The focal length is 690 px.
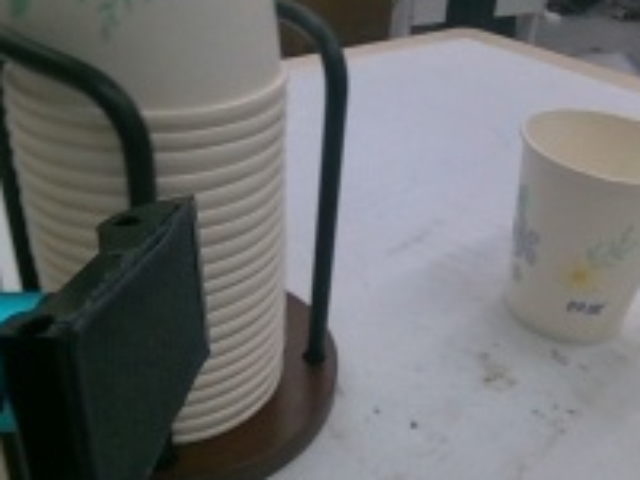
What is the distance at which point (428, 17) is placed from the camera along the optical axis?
233.7cm

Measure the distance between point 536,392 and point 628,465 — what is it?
4.2cm

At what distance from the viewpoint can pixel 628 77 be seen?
2.117 ft

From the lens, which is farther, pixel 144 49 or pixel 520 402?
pixel 520 402

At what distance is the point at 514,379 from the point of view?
26.0cm

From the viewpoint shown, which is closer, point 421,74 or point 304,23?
point 304,23

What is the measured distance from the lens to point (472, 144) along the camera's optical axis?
0.458m

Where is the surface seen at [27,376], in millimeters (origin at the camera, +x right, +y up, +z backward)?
(-28, -13, -69)

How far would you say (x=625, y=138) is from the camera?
0.936 ft

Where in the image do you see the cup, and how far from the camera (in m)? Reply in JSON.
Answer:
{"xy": [597, 243], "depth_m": 0.248}

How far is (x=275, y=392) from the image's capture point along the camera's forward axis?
0.235 metres

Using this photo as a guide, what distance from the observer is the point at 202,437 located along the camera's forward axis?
21.5 cm

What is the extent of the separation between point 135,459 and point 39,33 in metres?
0.112

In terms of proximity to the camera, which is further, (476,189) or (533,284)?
(476,189)

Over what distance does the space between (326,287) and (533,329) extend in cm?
10.6

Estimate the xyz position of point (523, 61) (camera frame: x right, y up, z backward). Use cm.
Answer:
(19.6, 17.1, -64.4)

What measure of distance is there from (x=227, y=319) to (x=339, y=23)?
264.6cm

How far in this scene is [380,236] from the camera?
1.143 feet
